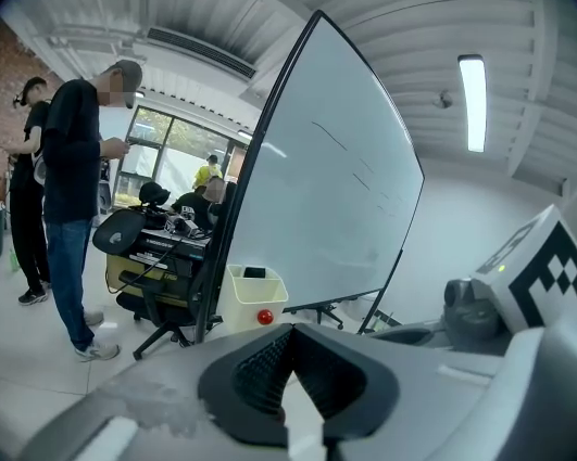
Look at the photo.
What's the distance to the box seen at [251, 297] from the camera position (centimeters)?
34.1cm

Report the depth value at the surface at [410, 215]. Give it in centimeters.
94.4cm

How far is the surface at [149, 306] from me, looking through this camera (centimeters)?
63.2cm

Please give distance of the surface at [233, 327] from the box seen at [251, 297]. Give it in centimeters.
7.5cm

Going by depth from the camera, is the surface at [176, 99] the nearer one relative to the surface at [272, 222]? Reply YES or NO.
NO

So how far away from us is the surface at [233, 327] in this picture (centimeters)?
28.7cm

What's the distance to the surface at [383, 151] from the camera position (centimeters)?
55.1cm

